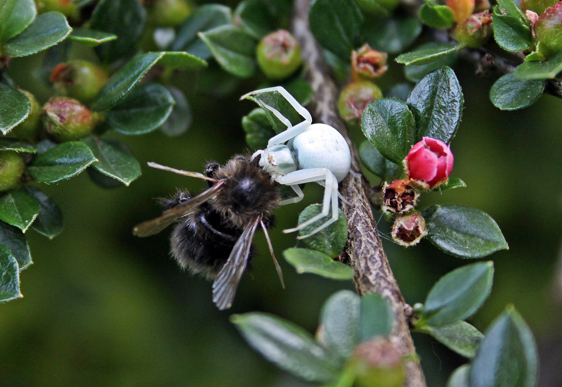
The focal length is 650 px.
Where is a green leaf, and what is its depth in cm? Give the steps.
Position in the image: (135, 75)
Opposite edges: (91, 103), (186, 53)
Apparent size = √((186 - 91)² + (103 - 53)²) = 107 px
Real size ≈ 1.1 cm
Distance from the camera = focal length × real size / apparent size = 650 × 1.1 / 107 = 6.7 cm
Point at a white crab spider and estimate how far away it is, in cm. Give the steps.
Position in the image: (306, 159)
Opposite edges: (274, 87), (333, 221)
Apparent size = √((333 - 274)² + (221 - 87)²) = 146 px
Real size ≈ 1.4 cm
Distance from the camera = focal length × real size / apparent size = 650 × 1.4 / 146 = 6.2 cm
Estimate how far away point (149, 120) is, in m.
0.068
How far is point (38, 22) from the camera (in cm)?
6.3
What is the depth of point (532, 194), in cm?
8.3
